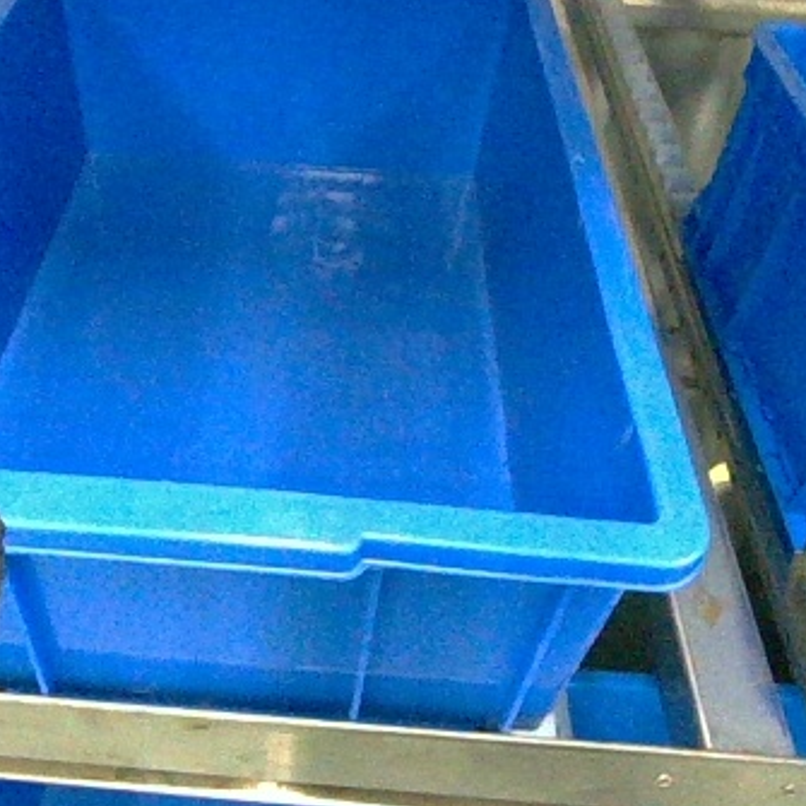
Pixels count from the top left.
The gripper's remaining advance to be level with the empty box at (188, 513) is 0.16 m.
From the hand's current position, the empty box at (188, 513) is to the left.
